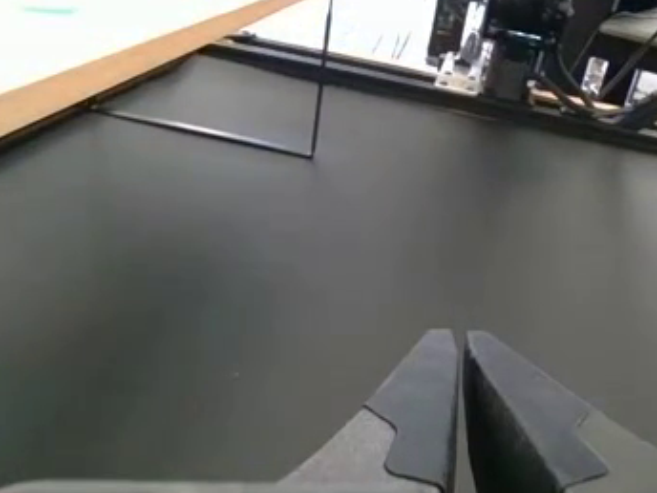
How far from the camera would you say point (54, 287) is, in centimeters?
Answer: 33.4 centimeters
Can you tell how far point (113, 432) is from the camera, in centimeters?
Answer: 25.6 centimeters
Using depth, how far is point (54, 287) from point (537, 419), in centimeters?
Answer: 31.2 centimeters
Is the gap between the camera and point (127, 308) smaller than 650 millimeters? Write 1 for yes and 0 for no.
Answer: 1
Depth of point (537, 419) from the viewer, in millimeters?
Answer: 69 millimeters
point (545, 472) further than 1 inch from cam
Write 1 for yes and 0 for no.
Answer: 1
